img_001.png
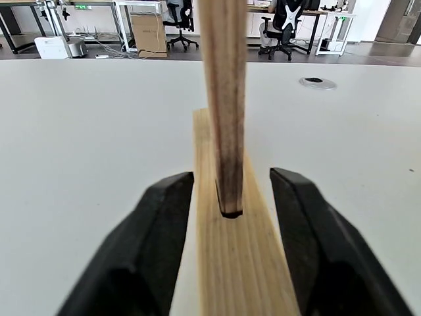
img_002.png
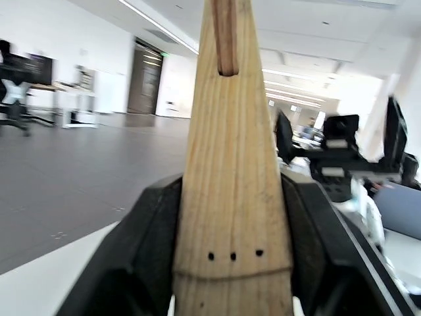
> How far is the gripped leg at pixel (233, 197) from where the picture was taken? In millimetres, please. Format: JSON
{"estimate_mm": 74}
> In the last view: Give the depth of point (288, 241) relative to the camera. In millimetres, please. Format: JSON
{"estimate_mm": 67}
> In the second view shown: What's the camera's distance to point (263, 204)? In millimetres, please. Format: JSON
{"estimate_mm": 72}
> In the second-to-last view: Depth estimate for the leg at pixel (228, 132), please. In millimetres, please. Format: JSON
{"estimate_mm": 74}
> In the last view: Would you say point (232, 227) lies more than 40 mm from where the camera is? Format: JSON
{"estimate": true}
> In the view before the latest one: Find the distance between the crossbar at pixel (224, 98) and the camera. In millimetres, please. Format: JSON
{"estimate_mm": 65}
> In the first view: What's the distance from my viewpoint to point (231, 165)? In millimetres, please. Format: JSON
{"estimate_mm": 86}
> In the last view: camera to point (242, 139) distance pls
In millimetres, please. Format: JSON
{"estimate_mm": 83}
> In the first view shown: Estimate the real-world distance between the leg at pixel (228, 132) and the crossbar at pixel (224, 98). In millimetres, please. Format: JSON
{"estimate_mm": 13}
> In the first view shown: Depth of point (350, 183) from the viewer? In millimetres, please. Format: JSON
{"estimate_mm": 169}
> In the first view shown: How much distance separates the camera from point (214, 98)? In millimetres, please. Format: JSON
{"estimate_mm": 64}
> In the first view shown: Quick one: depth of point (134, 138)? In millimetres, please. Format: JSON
{"estimate_mm": 217}
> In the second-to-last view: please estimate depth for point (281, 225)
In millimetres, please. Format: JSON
{"estimate_mm": 80}
